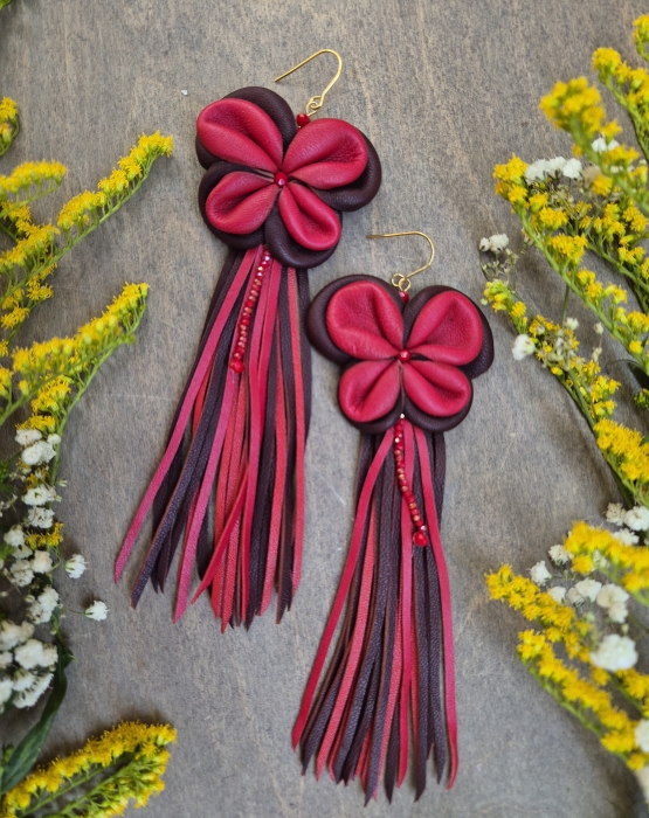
Measure the width of the red leather flower at (401, 351) from the image.
a: 9.8 centimetres
b: 20.9 centimetres
c: 4.6 centimetres
Answer: c
How long is the leather earring at (251, 353) please?
a: 7.6 centimetres
b: 15.5 centimetres
Answer: b
The yellow flower sprig at (558, 354): how wide?
a: 1.1 centimetres
b: 2.4 centimetres
Answer: a
is the dark burgundy petal at (320, 316) over 1 centimetre wide
a: No
b: Yes
Answer: b
Could you tell me how long the red fringe strip at (387, 635) is in the real world?
a: 10.0 centimetres
b: 21.4 centimetres
Answer: a
What's the z-distance of the dark burgundy petal at (320, 316) from the camera?
a: 3.9 centimetres
b: 7.0 centimetres
c: 23.4 centimetres
d: 12.8 centimetres
Answer: c
